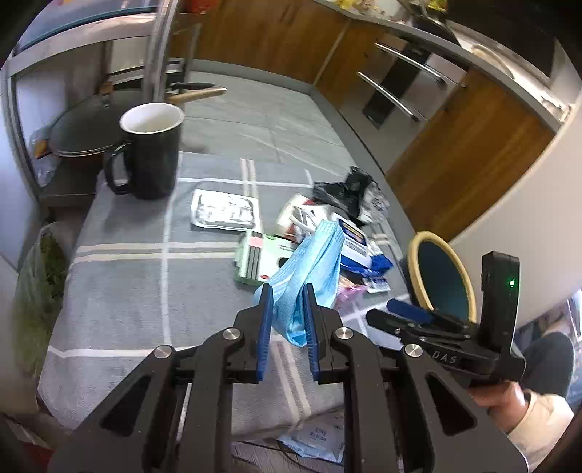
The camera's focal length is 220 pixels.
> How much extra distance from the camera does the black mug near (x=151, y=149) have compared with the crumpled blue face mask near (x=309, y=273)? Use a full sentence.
The black mug near (x=151, y=149) is farther from the camera than the crumpled blue face mask near (x=309, y=273) by 0.070 m.
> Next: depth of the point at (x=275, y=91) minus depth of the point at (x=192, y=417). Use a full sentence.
Behind the point at (x=192, y=417), at a greater camera distance, sits the point at (x=275, y=91), by 1.246 m.
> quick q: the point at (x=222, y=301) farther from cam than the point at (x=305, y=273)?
yes
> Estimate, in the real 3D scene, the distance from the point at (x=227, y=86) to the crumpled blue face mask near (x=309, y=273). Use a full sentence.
The segment joining the point at (x=227, y=86) and the crumpled blue face mask near (x=309, y=273) has a length of 1.402 m.
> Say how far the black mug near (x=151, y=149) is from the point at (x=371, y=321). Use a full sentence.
The actual distance between the black mug near (x=151, y=149) and the point at (x=371, y=321) is close to 0.300 m.
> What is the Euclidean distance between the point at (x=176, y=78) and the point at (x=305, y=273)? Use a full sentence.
The distance separating the point at (x=176, y=78) and the point at (x=305, y=273) is roughly 0.775 m.
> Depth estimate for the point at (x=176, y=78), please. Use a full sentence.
As far as I can tell, the point at (x=176, y=78) is 0.529 m from the camera.
